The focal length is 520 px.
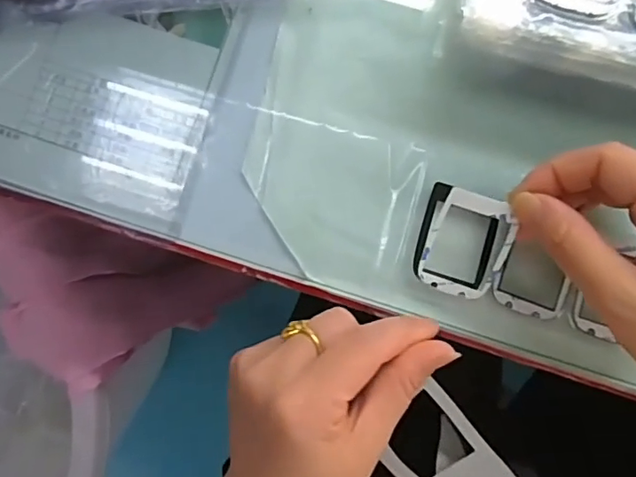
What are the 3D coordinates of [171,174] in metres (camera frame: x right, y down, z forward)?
(-0.079, -0.035, 0.271)

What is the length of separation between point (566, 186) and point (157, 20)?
222mm

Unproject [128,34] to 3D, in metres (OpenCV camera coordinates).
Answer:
(-0.105, -0.113, 0.269)

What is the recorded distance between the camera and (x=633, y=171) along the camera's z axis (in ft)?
0.691

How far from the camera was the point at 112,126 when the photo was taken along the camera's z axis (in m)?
0.269

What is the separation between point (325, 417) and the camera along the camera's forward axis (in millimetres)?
214

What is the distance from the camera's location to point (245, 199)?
27.5 centimetres

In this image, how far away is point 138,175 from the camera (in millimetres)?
271

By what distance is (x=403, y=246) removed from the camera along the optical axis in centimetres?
27.1

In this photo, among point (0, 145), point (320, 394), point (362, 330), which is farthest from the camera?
point (0, 145)

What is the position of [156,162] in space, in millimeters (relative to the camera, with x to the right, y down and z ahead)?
(-87, -41, 271)

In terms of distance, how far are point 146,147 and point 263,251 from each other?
8.4 centimetres

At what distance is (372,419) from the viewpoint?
23.9 centimetres

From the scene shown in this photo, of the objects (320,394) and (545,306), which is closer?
(320,394)

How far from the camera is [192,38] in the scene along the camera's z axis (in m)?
0.272

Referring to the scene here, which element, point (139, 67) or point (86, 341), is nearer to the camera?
point (139, 67)

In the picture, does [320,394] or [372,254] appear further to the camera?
[372,254]

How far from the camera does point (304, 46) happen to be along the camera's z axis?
274 mm

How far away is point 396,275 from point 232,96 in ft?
0.418

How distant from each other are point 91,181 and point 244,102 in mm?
92

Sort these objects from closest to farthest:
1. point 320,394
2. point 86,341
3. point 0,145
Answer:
point 320,394 < point 0,145 < point 86,341

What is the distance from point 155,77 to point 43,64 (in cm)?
6.3
